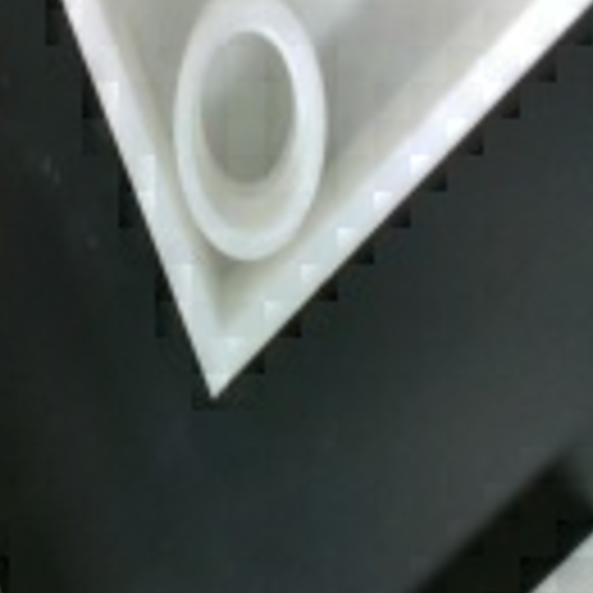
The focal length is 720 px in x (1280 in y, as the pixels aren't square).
1. Next, the distance between pixel 362,535 and pixel 549,330. I need it in meters. Reply in plain English.
I get 0.046 m.
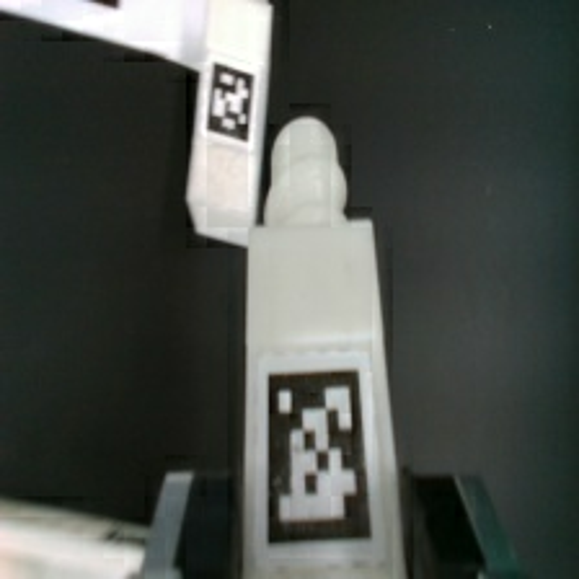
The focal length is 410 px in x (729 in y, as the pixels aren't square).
2. Next, the distance between pixel 73,432 and pixel 112,130. I need it in meters. Reply in plain English.
I get 0.089 m.
